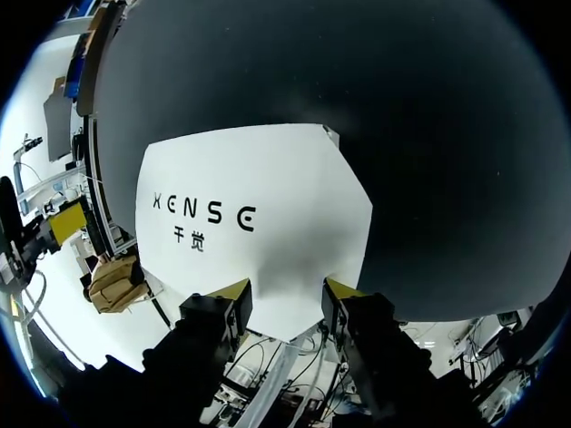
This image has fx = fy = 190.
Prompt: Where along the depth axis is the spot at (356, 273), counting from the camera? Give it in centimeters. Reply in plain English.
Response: I'd say 11.6 cm.

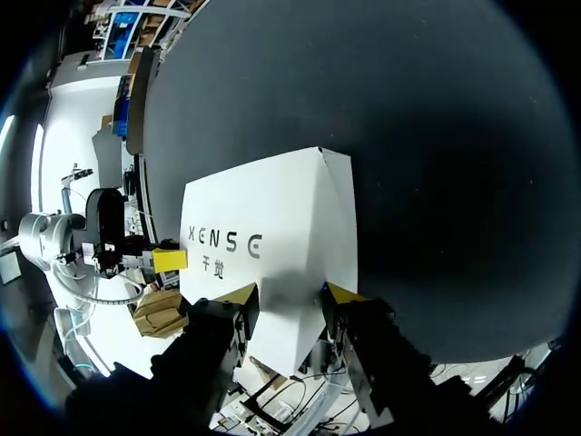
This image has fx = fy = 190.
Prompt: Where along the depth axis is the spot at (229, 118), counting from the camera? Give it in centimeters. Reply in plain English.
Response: I'd say 20.5 cm.

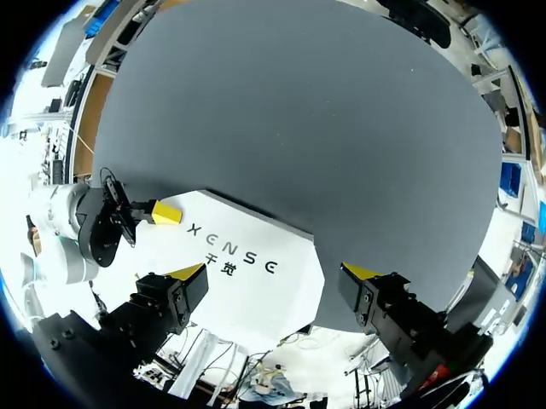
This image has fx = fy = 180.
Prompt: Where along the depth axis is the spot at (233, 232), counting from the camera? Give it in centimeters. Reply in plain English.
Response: I'd say 21.3 cm.

